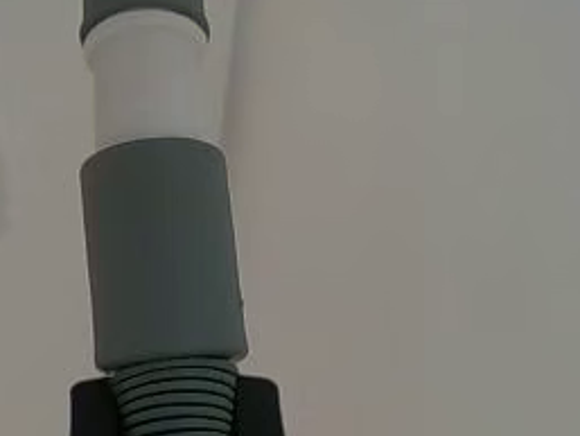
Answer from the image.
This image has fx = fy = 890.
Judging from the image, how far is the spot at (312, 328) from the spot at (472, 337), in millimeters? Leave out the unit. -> 74
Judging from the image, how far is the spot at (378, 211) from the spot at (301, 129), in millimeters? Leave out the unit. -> 54
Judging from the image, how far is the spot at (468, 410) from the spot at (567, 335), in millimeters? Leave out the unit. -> 53
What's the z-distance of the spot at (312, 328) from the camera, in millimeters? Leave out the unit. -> 434
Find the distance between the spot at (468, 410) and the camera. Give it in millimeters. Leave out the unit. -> 402
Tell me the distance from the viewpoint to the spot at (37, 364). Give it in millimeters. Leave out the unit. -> 313
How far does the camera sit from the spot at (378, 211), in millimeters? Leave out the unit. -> 430
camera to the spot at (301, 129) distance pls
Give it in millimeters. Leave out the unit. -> 415
